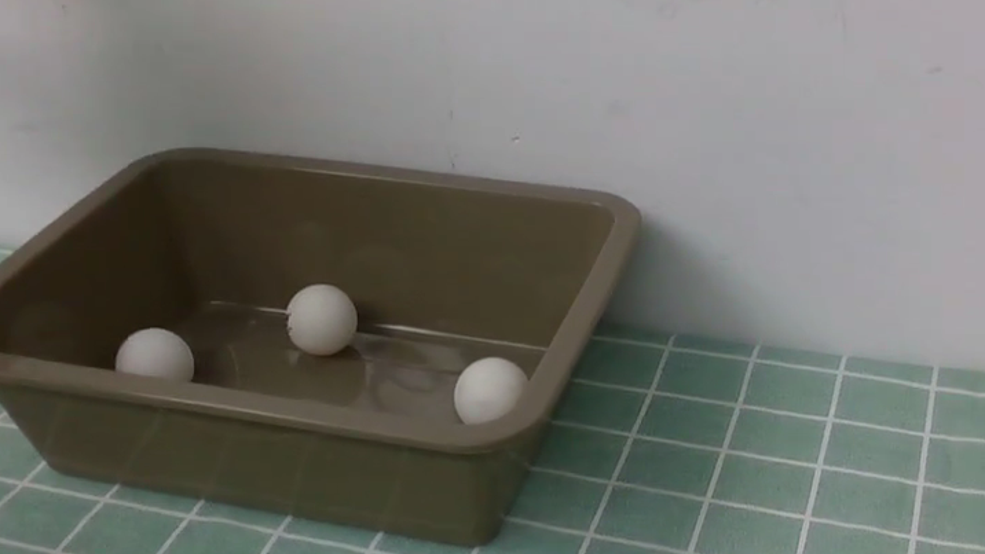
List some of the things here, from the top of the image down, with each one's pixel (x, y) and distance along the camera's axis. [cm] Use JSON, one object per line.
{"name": "white ball", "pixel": [322, 319], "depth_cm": 70.5}
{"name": "white ball", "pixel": [157, 352], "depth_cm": 68.0}
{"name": "white ball", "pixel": [489, 388], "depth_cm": 64.2}

